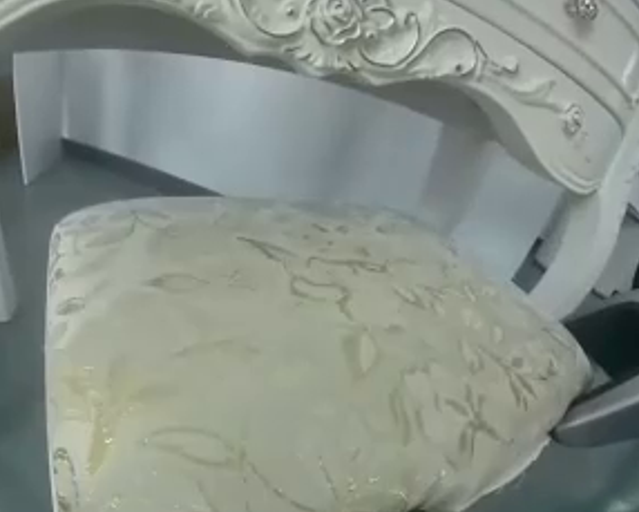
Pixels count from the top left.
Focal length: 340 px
(1) Estimate the distance from the camera to point (179, 477). Give it in mm.
Solution: 71 mm
(2) Report the depth value at point (70, 334). Give it in mm.
Solution: 98 mm
(3) Is the distance from the camera to point (342, 70) greater than the distance to point (235, 414)?
Solution: yes
(4) How far off is point (436, 222) from whoever took this picture? Give it in mm.
Solution: 810 mm
